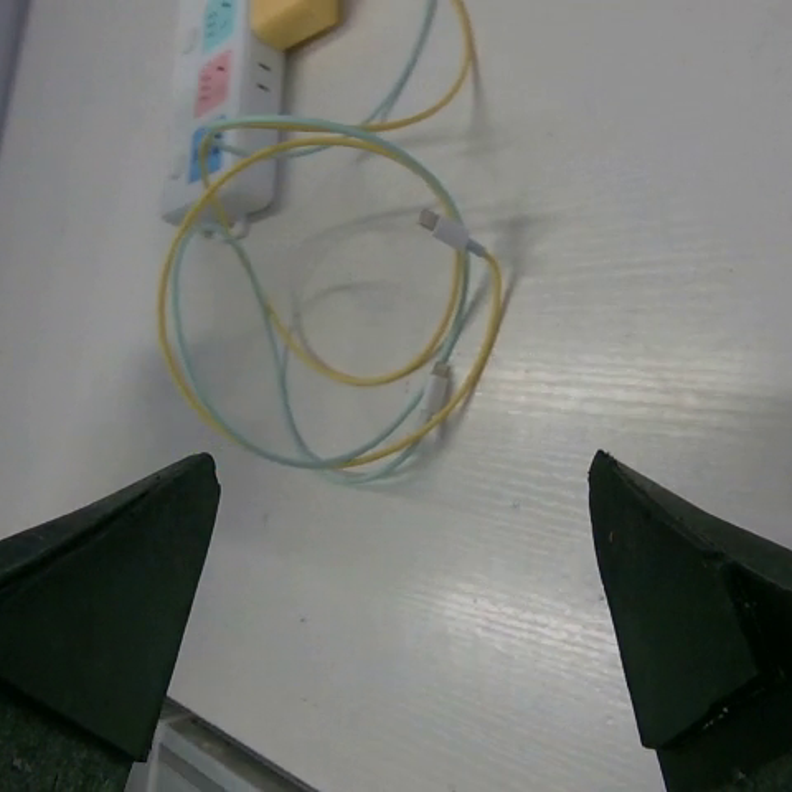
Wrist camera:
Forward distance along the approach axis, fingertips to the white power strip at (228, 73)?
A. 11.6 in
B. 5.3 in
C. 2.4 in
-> A
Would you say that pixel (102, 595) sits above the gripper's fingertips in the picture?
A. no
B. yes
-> A
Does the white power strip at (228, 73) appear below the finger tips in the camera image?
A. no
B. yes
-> A
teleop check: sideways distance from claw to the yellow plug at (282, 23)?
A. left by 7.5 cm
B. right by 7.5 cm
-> A
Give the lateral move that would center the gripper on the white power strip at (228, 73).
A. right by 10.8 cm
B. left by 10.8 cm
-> B
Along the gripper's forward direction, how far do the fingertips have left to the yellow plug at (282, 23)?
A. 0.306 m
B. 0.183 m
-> A
